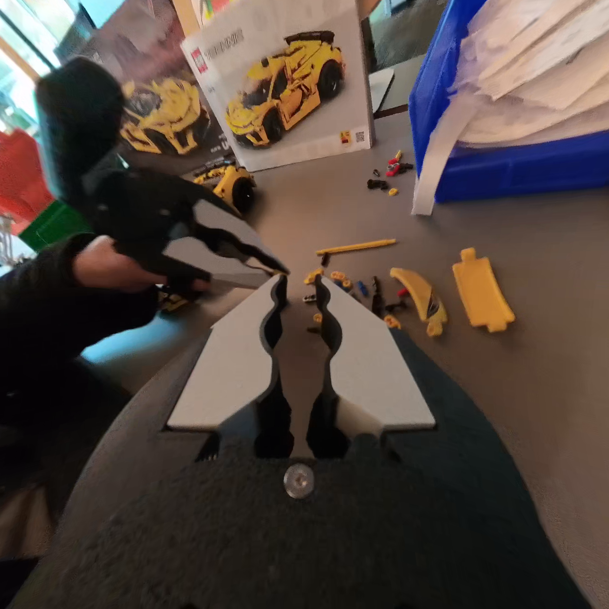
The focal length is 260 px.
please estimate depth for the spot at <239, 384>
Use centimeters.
7.4
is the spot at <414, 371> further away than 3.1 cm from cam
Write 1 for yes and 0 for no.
1
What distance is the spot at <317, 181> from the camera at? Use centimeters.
37.9
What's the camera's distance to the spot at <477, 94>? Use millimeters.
226
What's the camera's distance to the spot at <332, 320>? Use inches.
3.9
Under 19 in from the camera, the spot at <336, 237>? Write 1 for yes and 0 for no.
1
